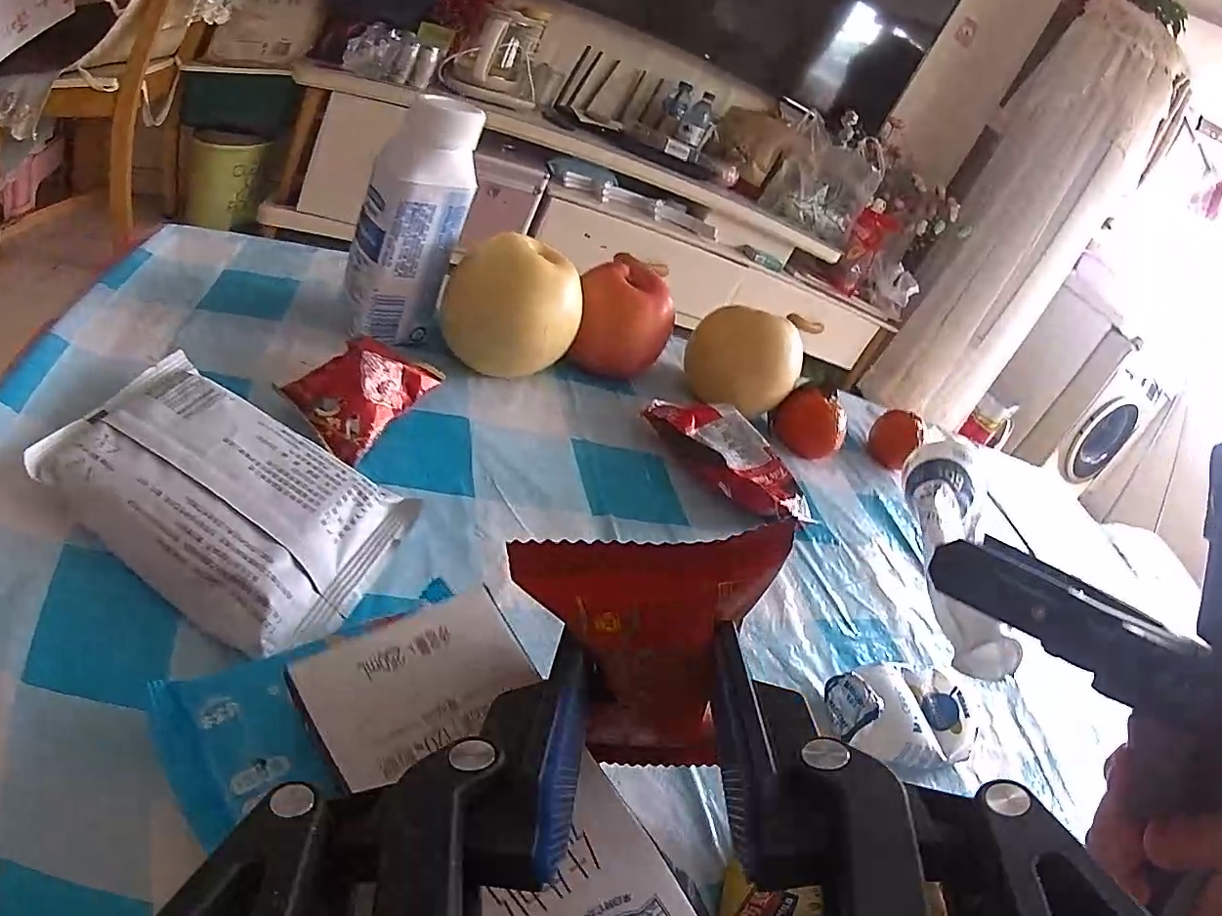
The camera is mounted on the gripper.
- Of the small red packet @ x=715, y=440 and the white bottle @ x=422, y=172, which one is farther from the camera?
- The small red packet is farther.
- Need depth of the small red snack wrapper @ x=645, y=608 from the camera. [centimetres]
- It's 10.3 centimetres away.
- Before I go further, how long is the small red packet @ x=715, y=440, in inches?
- Roughly 3.7 inches at its longest.
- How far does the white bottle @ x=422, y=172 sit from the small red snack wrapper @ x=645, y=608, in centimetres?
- I get 24.7 centimetres.
